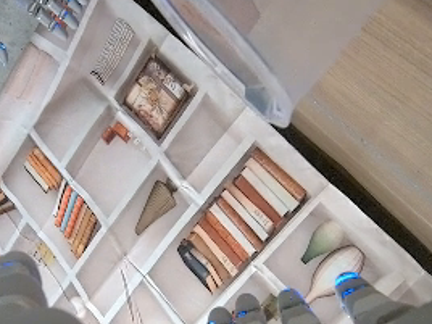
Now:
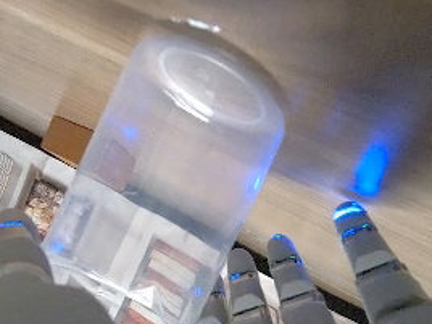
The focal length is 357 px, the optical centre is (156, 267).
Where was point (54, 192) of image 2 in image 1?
[165, 74]
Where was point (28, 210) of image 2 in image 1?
[136, 88]
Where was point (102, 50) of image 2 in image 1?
out of view
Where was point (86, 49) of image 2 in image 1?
out of view
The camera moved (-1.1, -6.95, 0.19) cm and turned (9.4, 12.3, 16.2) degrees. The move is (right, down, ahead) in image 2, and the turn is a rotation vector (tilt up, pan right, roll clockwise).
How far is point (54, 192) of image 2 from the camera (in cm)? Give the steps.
Same point in image 1: (165, 74)
Lens distortion: small, but non-square pixels can throw off triangulation
Depth by eye: about 79.9 cm
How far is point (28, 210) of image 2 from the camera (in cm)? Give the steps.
Same point in image 1: (136, 88)
Lens distortion: small, but non-square pixels can throw off triangulation
Depth by eye: about 81.8 cm
